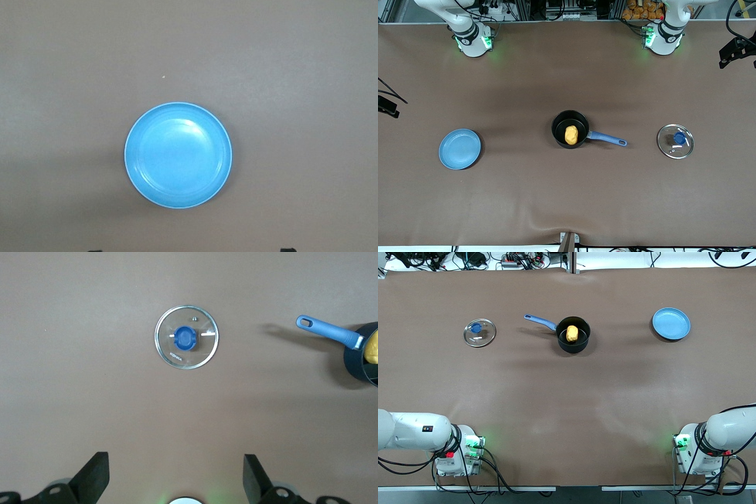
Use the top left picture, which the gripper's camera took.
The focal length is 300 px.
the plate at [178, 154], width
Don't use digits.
Twenty centimetres.
